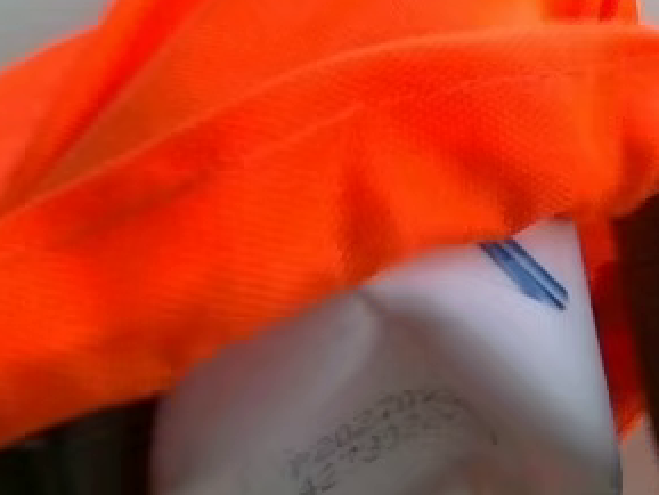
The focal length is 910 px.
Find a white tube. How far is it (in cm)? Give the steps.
Position in the image: (386, 420)
Edge pixels: (151, 460), (602, 370)
Size in pixels = √((602 − 151)² + (460 − 370)²) = 460 px
Actual size ≈ 3.8 cm
Distance = focal length × actual size / size in pixels = 910 × 3.8 / 460 = 7.5 cm
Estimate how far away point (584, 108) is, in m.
0.070
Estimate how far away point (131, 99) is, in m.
0.078
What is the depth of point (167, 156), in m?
0.063
